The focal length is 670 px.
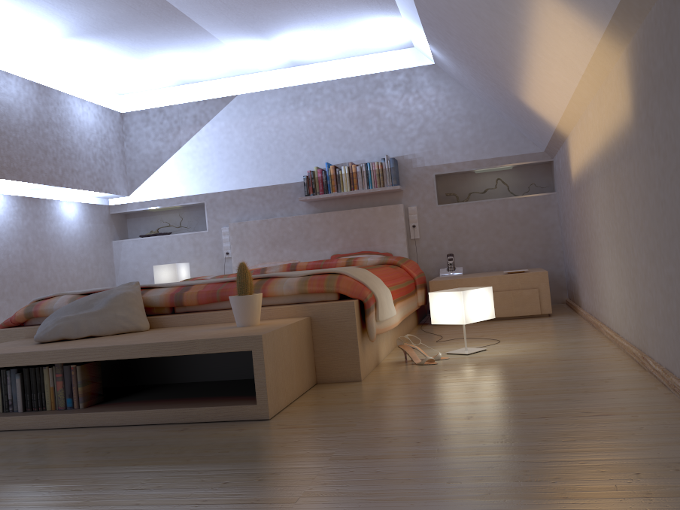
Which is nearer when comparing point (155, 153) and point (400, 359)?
point (400, 359)

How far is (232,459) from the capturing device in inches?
76.7

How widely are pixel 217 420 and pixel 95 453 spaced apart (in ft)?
1.44

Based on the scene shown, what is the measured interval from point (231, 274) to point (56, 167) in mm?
1774

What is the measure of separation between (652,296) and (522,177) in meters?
3.67

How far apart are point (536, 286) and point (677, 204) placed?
2.85 meters

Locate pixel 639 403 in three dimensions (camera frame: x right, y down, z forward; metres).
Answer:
(0.95, 0.47, 2.12)

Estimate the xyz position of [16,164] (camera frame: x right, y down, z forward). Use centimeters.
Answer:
(-245, -69, 507)

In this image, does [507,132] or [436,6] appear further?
[507,132]

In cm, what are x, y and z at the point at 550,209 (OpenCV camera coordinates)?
(180, -39, 568)

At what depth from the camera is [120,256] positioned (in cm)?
661

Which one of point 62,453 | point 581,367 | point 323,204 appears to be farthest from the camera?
point 323,204

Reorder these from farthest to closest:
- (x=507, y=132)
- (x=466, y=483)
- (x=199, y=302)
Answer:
(x=507, y=132)
(x=199, y=302)
(x=466, y=483)

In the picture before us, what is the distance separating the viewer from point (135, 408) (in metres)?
2.56

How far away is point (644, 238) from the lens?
2514 mm

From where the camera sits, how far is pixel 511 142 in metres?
5.74

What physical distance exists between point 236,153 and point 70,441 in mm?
4282

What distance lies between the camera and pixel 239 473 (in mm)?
1806

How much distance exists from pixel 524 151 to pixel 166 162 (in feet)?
11.0

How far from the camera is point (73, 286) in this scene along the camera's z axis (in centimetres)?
596

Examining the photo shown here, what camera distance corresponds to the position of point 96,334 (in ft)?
9.82

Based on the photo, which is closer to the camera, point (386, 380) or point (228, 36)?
point (386, 380)

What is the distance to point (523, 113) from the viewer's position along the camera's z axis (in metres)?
4.93
